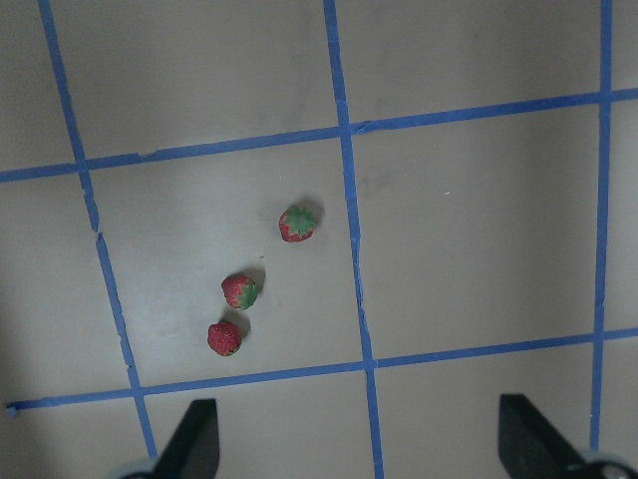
[request] Camera-to-surface at <498, 163> range?
(1) 70.4 cm
(2) 114.8 cm
(3) 43.2 cm
(4) 187.1 cm
[reply] (3)
[request] Camera-to-surface at <307, 133> range?
(1) 24.5 cm
(2) 73.0 cm
(3) 42.3 cm
[reply] (3)
[request] Camera-to-surface at <495, 175> range?
(1) 21.4 cm
(2) 88.3 cm
(3) 43.4 cm
(4) 10.5 cm
[reply] (3)
[request] Camera-to-surface at <429, 242> range?
(1) 45.0 cm
(2) 10.5 cm
(3) 21.8 cm
[reply] (1)
[request] Camera-to-surface at <114, 274> range?
(1) 45.4 cm
(2) 87.6 cm
[reply] (1)
[request] Camera-to-surface at <212, 377> range?
(1) 22.8 cm
(2) 33.3 cm
(3) 48.5 cm
[reply] (3)
